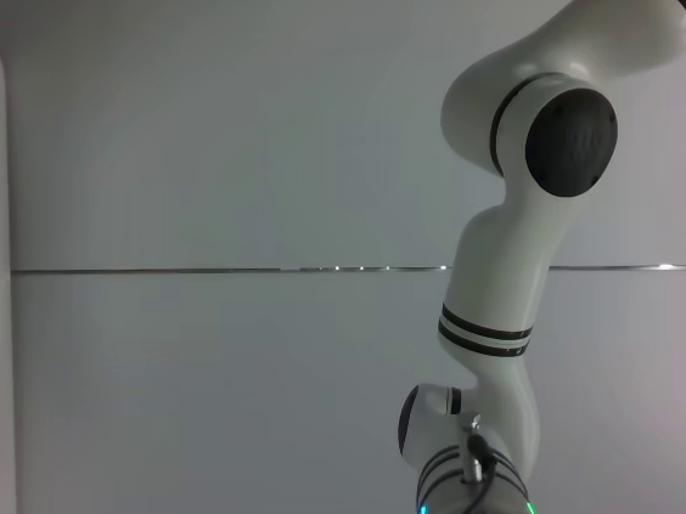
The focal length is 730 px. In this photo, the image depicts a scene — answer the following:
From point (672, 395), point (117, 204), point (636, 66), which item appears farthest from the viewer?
point (672, 395)

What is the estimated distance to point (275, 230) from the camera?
0.771 meters

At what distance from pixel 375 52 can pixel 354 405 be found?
1.239 feet

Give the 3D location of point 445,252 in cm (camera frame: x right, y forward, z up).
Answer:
(11.2, 80.2, 0.5)

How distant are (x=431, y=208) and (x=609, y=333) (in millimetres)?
263

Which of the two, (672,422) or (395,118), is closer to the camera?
(395,118)

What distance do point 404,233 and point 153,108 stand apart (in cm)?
28.8

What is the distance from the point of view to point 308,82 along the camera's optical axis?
74.9 cm

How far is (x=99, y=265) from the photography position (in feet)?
2.455

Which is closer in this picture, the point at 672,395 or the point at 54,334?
the point at 54,334

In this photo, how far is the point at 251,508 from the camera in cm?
80.6

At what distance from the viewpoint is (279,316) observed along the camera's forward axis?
78.5cm

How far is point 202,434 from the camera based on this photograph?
0.787 metres

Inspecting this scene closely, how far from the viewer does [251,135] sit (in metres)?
0.750

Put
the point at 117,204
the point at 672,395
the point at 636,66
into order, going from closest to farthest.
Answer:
the point at 636,66 → the point at 117,204 → the point at 672,395

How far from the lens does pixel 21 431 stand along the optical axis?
0.753m

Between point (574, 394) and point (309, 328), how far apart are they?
0.321 m

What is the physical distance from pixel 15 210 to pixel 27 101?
10.6cm

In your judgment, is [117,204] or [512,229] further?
[117,204]

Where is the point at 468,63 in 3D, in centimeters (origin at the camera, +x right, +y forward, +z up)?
(13.2, 77.2, 20.3)

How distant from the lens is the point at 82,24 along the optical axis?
0.706m

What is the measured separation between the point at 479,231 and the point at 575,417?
1.584 feet

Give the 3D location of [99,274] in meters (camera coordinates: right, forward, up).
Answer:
(-0.247, 0.751, -0.017)
